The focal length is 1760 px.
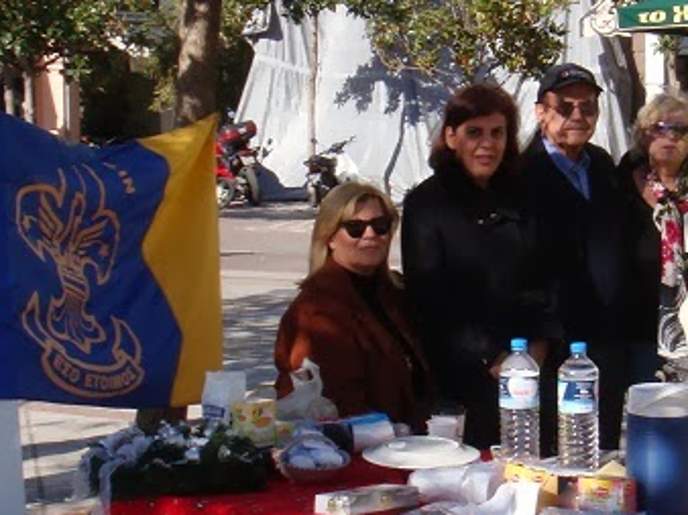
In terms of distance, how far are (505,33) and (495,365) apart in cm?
2158

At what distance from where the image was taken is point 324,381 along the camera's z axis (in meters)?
5.18

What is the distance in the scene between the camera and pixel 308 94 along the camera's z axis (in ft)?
106

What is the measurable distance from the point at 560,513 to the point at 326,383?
142cm

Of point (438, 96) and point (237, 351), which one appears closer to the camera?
point (237, 351)

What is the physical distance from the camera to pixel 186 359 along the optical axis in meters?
5.48

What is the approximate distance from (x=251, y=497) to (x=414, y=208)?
1.45 m

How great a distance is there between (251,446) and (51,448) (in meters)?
5.40

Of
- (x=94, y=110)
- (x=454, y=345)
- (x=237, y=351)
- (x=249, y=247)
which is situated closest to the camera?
(x=454, y=345)

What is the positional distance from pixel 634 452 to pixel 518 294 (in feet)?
5.33

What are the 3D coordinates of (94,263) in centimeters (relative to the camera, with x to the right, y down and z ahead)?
(-73, 2, 527)

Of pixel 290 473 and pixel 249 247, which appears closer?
pixel 290 473

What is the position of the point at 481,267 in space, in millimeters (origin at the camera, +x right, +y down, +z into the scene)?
(427, 32, 5460)

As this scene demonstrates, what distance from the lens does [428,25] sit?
2774 centimetres

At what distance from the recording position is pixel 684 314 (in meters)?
4.78

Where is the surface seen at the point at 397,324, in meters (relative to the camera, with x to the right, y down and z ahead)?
(0.17, 0.21, 5.39)

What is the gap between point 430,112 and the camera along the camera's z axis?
101 feet

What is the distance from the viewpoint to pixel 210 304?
219 inches

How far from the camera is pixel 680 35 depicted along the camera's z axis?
23722 millimetres

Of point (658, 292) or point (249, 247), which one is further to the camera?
point (249, 247)

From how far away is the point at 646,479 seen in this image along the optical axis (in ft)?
12.7

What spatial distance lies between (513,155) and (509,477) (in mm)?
1737

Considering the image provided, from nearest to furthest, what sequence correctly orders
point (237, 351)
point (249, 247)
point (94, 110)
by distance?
point (237, 351), point (249, 247), point (94, 110)
